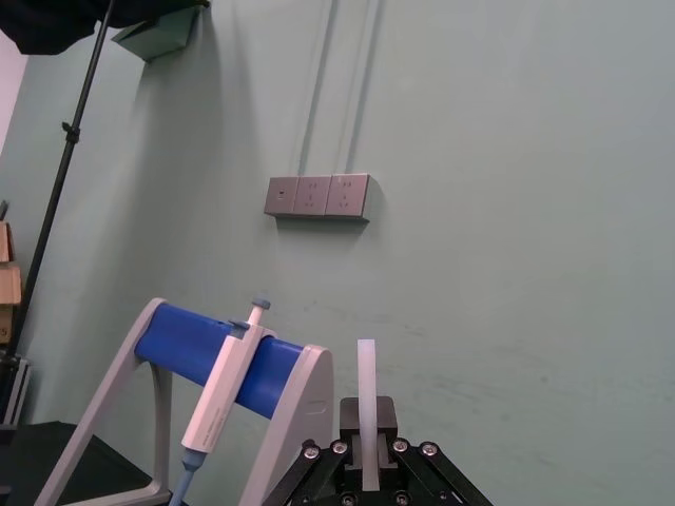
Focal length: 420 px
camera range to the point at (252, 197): 1034 mm.
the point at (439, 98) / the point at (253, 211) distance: 500 mm.
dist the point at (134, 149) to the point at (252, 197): 659 mm.
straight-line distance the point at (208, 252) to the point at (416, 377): 643 mm.
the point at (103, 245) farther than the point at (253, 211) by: 374 mm.
